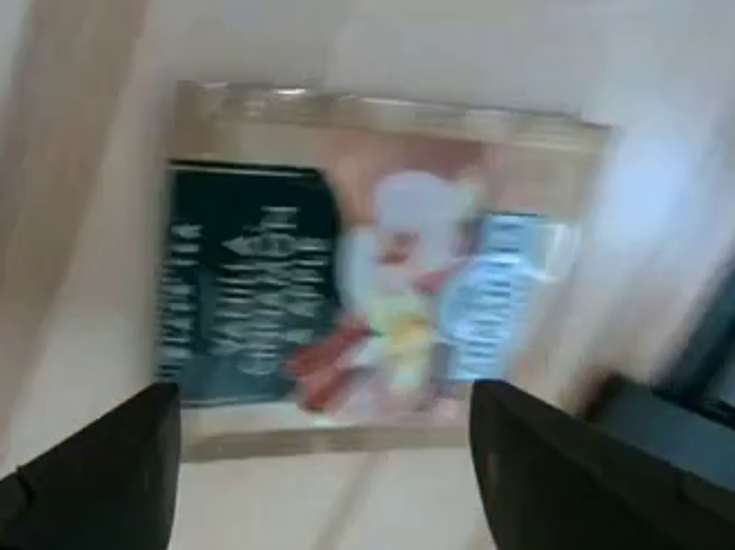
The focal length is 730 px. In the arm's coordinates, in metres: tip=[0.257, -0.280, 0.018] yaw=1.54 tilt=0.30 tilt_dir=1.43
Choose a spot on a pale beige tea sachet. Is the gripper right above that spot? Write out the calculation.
Pale beige tea sachet: pixel (361, 279)
Where the gripper would land: (284, 353)
Offset right in the image ≈ 0.015 m
Offset up in the image ≈ 0.013 m
Image right, in the arm's axes = (cos(yaw), sin(yaw)) = (cos(1.54), sin(1.54)) = (0.031, 1.000)
Image up, in the arm's axes = (-sin(yaw), cos(yaw)) = (-1.000, 0.031)
Move = offset right * image right + offset up * image up = 0.015 * (0.031, 1.000) + 0.013 * (-1.000, 0.031) = (-0.013, 0.015) m
Goal = tip + move = (0.257, -0.280) + (-0.013, 0.015) = (0.244, -0.265) m
Distance to move = sqrt((-0.013)^2 + 0.015^2) = 0.01985 m
Lined up (within 0.02 m)? 0.01985 < 0.02, so yes
